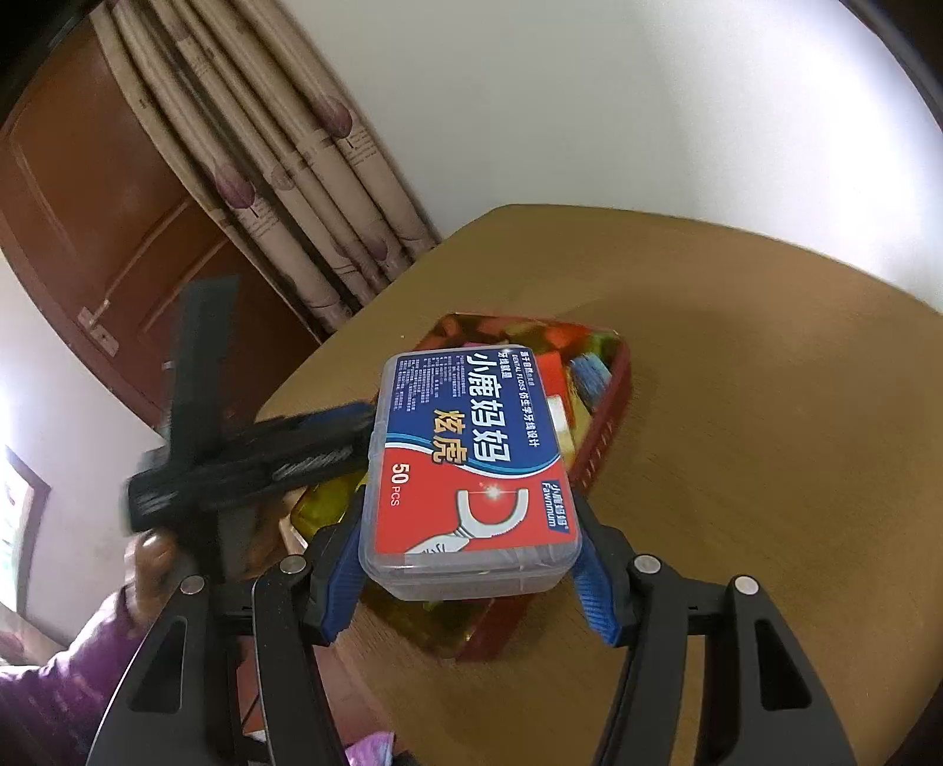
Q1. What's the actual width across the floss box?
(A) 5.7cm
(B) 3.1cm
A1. (A) 5.7cm

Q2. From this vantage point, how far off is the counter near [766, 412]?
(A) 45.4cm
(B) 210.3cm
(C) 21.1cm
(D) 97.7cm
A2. (C) 21.1cm

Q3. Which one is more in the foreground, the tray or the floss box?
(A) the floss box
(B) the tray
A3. (A) the floss box

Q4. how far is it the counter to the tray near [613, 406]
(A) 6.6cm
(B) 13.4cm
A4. (B) 13.4cm

